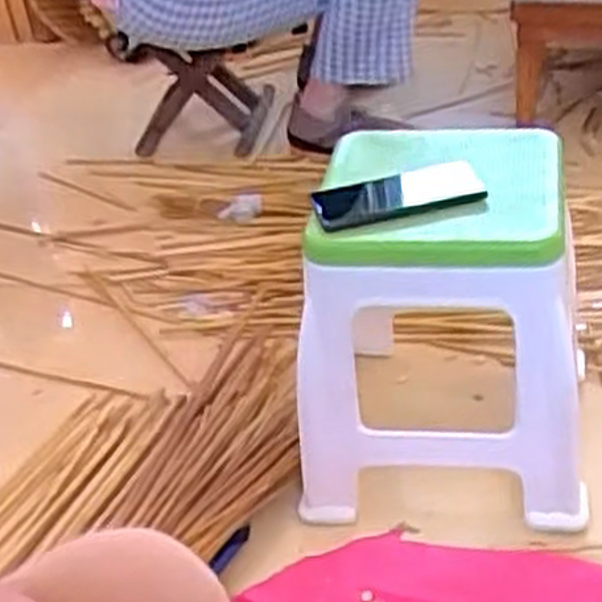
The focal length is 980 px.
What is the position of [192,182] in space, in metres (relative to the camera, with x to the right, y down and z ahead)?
(-0.184, -0.200, 1.805)

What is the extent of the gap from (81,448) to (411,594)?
46.1cm

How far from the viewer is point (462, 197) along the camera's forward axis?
975mm

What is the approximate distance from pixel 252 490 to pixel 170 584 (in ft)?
2.172

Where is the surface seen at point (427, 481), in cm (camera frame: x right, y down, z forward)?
(13.6, 19.6, 104.1)

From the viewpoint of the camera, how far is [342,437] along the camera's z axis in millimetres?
1033

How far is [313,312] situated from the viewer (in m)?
0.955

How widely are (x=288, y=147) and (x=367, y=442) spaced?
3.515 ft

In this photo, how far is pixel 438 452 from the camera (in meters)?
1.020

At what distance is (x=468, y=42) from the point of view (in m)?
2.421

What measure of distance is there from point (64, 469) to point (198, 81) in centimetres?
111.6

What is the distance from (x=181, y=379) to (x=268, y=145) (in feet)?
2.877

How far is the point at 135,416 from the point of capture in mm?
1261

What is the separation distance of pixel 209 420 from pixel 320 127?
95.8cm

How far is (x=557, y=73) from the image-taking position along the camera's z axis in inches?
84.60

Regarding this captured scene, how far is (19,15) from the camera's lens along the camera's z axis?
255.0cm

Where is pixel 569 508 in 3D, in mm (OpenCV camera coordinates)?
(287, 222, 1006)

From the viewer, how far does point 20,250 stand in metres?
1.814
